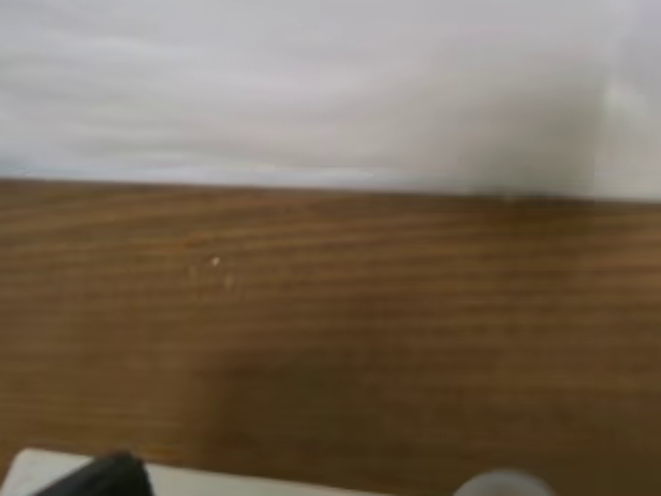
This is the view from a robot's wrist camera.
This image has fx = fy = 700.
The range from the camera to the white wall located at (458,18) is 0.218 metres.
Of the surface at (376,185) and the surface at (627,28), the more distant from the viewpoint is the surface at (376,185).
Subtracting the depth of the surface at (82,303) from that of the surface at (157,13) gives -0.055 metres.
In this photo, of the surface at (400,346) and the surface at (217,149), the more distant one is the surface at (217,149).
